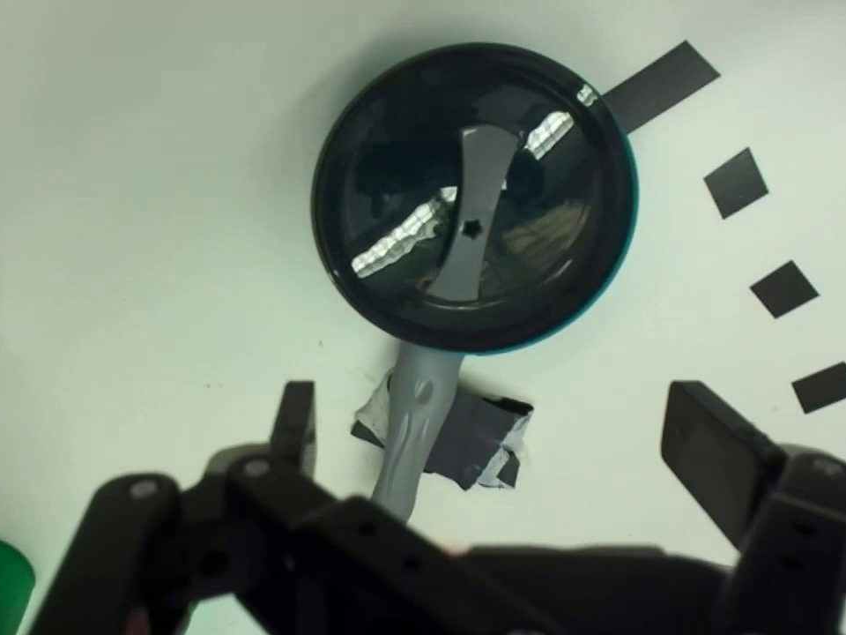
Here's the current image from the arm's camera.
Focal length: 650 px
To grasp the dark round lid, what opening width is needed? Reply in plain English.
Edge to edge, the dark round lid spans 11.3 cm.
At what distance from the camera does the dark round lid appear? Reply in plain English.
In this image, the depth of the dark round lid is roughly 21.5 cm.
